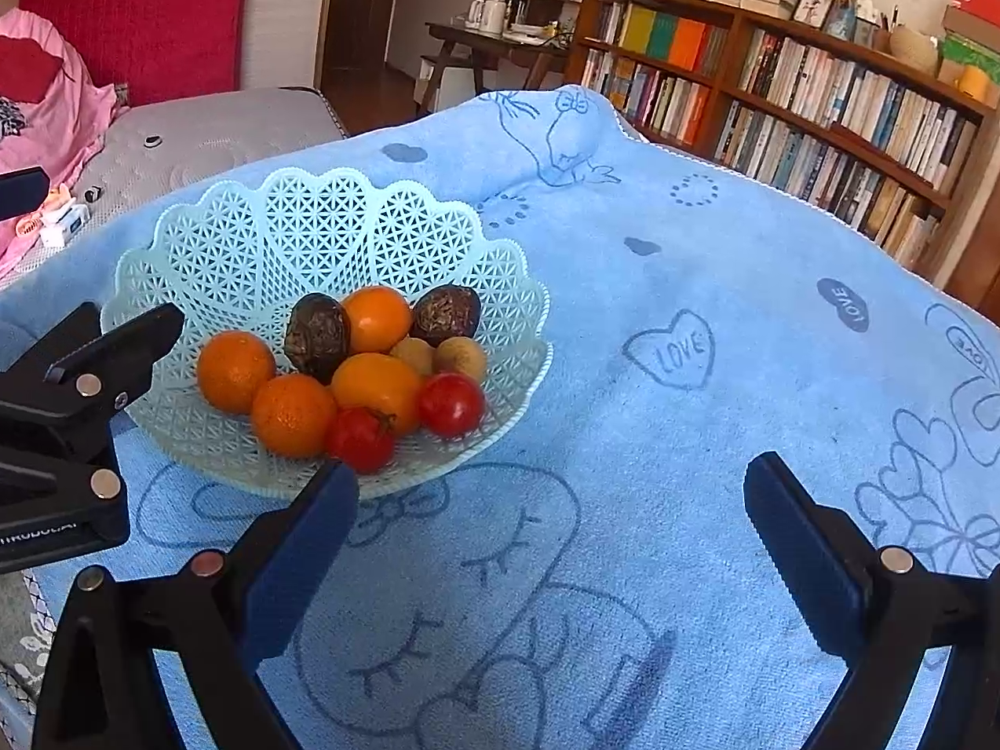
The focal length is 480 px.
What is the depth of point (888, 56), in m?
0.86
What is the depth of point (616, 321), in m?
0.31
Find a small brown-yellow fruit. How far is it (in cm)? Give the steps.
Location: (458, 354)
Endpoints: (437, 349), (487, 364)
Apparent size = √((487 - 437)² + (364 - 349)²) = 52 px
Actual size ≈ 2.5 cm
Depth = focal length · actual size / apparent size = 480 · 2.5 / 52 = 23.1 cm
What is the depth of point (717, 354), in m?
0.31
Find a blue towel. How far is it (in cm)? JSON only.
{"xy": [566, 616], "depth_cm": 16.4}
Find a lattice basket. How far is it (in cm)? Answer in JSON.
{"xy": [235, 259], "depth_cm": 23.7}
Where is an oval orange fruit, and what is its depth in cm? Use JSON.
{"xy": [235, 361], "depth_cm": 17.6}
